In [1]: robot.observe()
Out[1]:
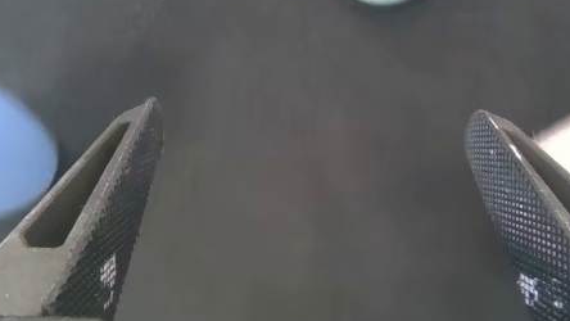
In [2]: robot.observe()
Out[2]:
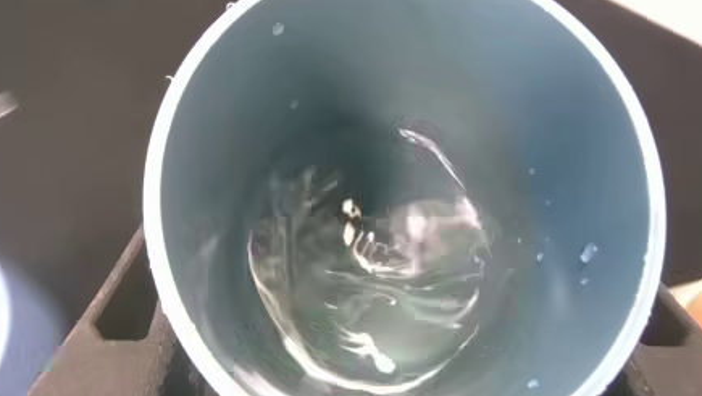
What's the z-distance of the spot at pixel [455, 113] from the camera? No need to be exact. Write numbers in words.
eleven centimetres
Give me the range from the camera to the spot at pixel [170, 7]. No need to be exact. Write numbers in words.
thirty-four centimetres
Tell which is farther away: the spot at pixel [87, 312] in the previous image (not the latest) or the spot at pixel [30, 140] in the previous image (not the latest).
the spot at pixel [30, 140] in the previous image (not the latest)
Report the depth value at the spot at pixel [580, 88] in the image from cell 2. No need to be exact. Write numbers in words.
eight centimetres
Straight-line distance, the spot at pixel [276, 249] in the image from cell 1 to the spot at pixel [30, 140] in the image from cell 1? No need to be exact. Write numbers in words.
fourteen centimetres
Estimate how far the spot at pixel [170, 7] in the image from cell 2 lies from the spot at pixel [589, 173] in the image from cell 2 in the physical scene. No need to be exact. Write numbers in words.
thirty-two centimetres
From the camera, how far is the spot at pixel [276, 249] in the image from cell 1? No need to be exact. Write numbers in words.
twenty-three centimetres
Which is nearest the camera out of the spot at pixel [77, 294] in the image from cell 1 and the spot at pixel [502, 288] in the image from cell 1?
the spot at pixel [77, 294] in the image from cell 1
